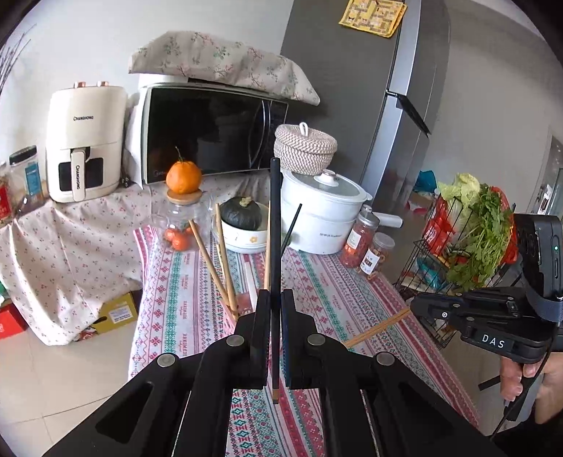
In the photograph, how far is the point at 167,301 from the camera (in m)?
0.360

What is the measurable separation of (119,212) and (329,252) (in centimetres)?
58.7

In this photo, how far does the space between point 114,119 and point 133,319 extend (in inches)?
24.03

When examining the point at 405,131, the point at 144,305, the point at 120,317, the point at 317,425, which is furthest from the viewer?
the point at 405,131

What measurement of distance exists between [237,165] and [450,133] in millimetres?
2865

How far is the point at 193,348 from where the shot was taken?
300 mm

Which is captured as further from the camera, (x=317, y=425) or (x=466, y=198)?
(x=466, y=198)

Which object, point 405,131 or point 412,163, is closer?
point 405,131

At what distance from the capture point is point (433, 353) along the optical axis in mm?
351

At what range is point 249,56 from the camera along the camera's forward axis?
464mm

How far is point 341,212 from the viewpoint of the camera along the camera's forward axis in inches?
20.58

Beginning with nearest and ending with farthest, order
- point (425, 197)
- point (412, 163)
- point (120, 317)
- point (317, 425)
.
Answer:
point (317, 425) → point (120, 317) → point (412, 163) → point (425, 197)

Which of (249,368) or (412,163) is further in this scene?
(412,163)

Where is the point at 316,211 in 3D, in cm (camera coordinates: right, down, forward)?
(8.3, -4.0, 52.1)

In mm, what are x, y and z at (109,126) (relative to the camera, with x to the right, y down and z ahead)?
(-421, -261, 388)

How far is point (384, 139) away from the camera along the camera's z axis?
2.174 feet

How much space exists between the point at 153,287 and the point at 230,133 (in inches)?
18.39

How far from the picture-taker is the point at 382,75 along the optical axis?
1.920 ft

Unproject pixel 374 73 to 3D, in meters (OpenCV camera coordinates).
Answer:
(0.331, -0.552, 0.601)

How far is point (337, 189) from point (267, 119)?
0.321m

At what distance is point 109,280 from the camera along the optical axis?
0.516 meters

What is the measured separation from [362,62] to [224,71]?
0.517 meters

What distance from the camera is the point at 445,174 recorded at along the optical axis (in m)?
2.240
